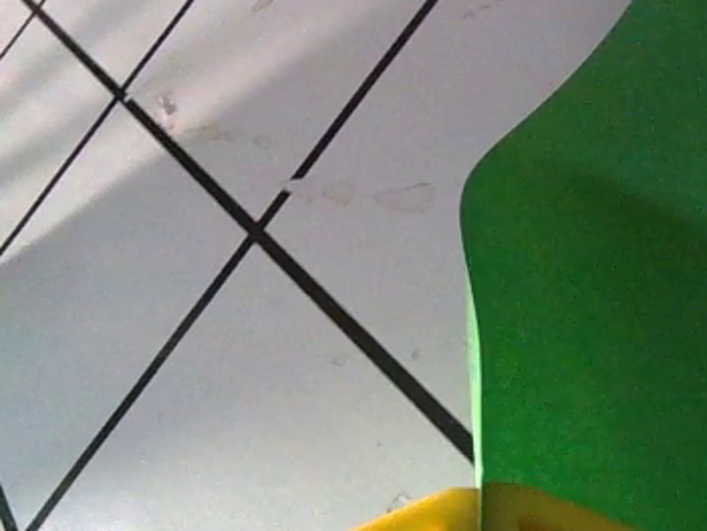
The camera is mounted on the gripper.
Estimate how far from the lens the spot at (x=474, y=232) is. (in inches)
It's roughly 6.3 inches from the lens.
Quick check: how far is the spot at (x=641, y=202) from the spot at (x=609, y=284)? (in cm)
Just about 1.6 centimeters.
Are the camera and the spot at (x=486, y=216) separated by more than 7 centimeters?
Yep.
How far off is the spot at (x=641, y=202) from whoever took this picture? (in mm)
137 millimeters or so.
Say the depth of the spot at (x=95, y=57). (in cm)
Roughly 29.6 centimeters from the viewpoint.
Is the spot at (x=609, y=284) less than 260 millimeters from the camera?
Yep.
